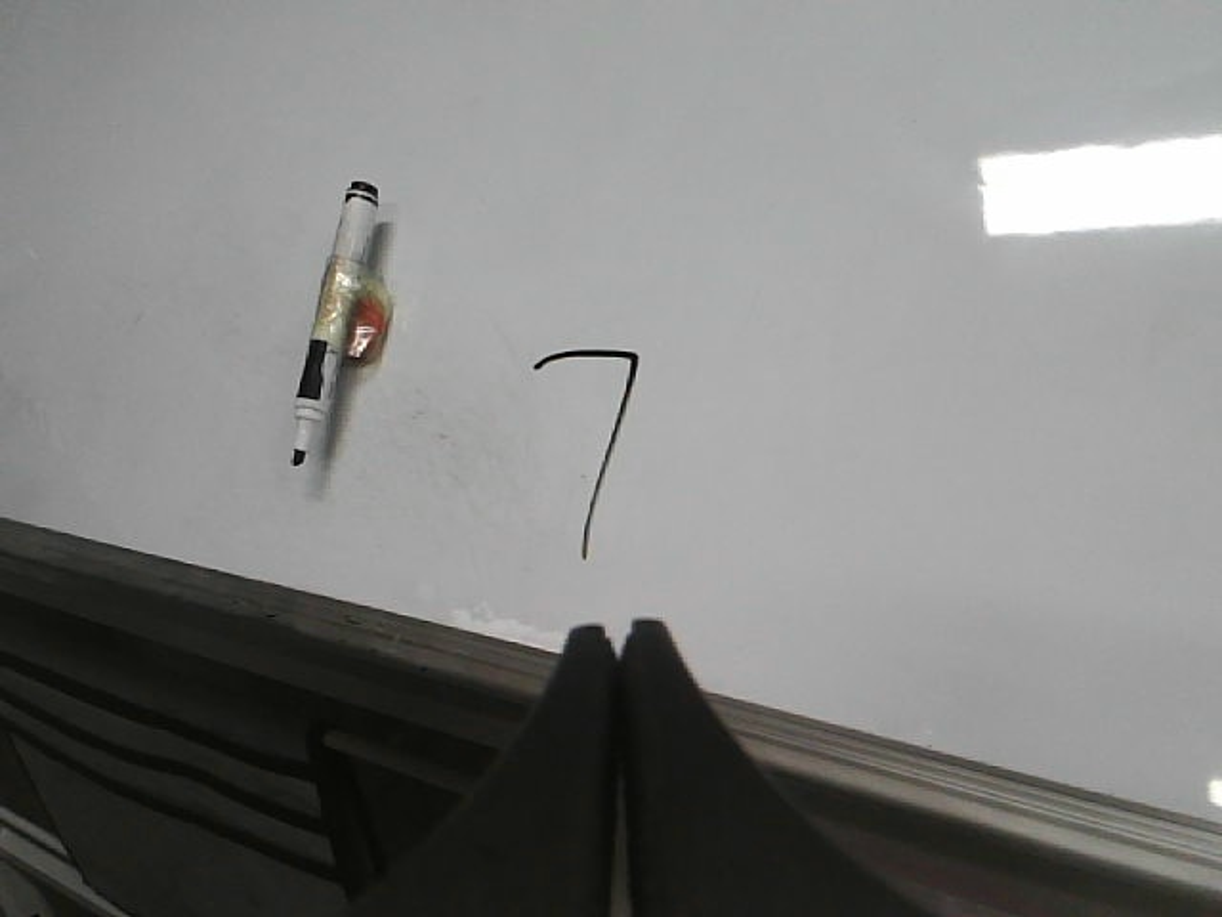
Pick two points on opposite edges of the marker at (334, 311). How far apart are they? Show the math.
Actual span: about 13.4 cm
Edge pixels: (299, 464), (364, 185)
Apparent span = sqrt((364 - 299)^2 + (464 - 185)^2) = 286 px
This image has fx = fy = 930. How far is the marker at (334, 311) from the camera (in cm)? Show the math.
Depth = focal length * actual span / apparent span = 930 * 13.4 / 286 = 43.6 cm
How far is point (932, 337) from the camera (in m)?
0.315
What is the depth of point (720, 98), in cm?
38.4
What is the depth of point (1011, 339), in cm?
30.3
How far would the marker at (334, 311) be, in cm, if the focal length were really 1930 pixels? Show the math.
Depth = focal length * actual span / apparent span = 1930 * 13.4 / 286 = 90.4 cm
